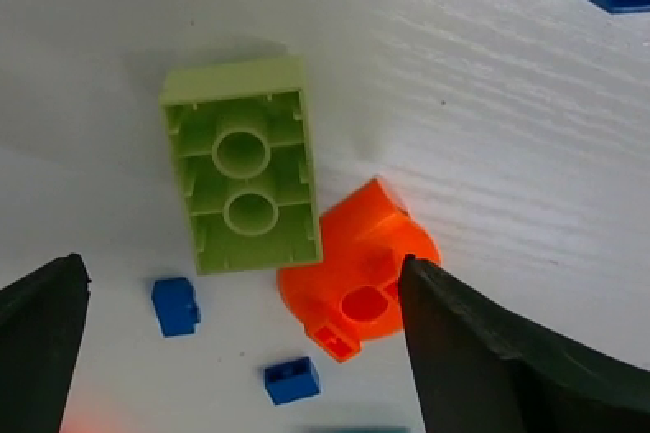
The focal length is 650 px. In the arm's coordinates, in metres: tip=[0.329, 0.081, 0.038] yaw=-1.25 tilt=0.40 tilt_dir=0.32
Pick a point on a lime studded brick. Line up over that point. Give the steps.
Lime studded brick: at (236, 117)
Going straight down, the gripper lands at: (241, 247)
Gap right in the image ≈ 0.000 m
Gap up in the image ≈ 0.034 m
Image right, in the arm's axes = (cos(yaw), sin(yaw)) = (cos(-1.25), sin(-1.25)) = (0.315, -0.949)
Image up, in the arm's axes = (-sin(yaw), cos(yaw)) = (0.949, 0.315)
Move = gap right · image right + gap up · image up = 0.000 · (0.315, -0.949) + 0.034 · (0.949, 0.315) = (0.032, 0.011) m
Target = tip + move = (0.329, 0.081) + (0.032, 0.011) = (0.361, 0.092) m
Length of the move = √(0.032² + 0.011²) = 0.034 m
Lined up before moving (within 0.02 m)? 0.034 ≥ 0.02, so no
